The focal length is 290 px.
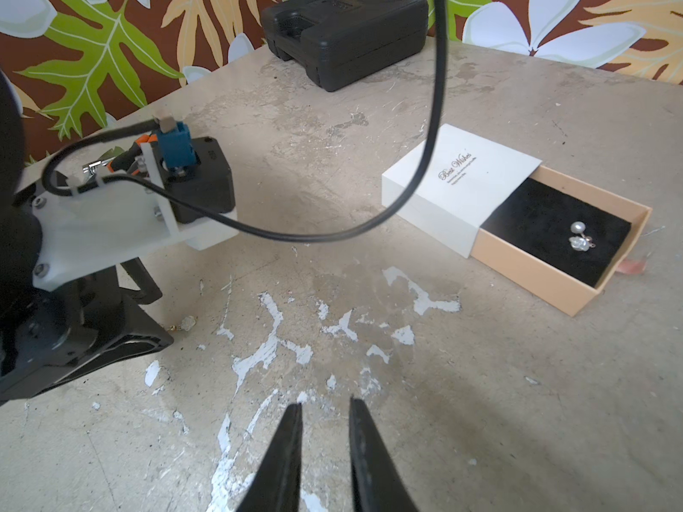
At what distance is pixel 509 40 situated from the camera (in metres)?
0.46

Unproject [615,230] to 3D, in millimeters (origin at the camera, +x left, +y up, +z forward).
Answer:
(-195, 17, 218)

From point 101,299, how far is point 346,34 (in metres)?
0.41

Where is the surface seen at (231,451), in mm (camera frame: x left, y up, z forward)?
(70, -115, 177)

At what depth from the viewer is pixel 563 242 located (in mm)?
217

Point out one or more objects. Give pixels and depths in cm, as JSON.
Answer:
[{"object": "drawer-style jewelry box", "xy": [461, 187], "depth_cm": 23.5}, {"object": "black plastic case", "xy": [340, 36], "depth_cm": 38.2}]

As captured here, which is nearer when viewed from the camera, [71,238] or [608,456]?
[71,238]

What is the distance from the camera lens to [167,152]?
12.3cm

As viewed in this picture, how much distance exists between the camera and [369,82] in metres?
0.43

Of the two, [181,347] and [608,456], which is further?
[181,347]

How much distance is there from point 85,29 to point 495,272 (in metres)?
0.65

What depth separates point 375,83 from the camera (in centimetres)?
42.5

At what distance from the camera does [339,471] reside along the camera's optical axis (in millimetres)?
167

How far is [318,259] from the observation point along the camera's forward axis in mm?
254

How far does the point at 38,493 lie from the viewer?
172mm

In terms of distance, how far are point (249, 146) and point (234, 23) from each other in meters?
0.38

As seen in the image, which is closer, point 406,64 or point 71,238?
point 71,238

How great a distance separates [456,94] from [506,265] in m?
0.26
